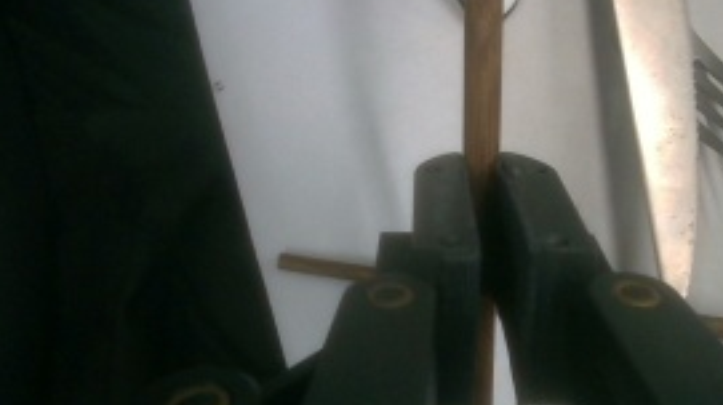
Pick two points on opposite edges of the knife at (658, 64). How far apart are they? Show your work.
Real span: about 1.9 cm
Edge pixels: (626, 70), (694, 58)
Span in the image = sqrt((694 - 626)^2 + (70 - 58)^2) = 69 px
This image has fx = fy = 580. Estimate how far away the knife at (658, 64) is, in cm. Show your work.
Depth = focal length * real span / span in the image = 580 * 1.9 / 69 = 16.0 cm
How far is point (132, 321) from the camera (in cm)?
19.7
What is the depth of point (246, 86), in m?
0.164
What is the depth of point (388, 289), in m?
0.067
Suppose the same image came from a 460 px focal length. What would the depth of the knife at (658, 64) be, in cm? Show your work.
Depth = focal length * real span / span in the image = 460 * 1.9 / 69 = 12.7 cm
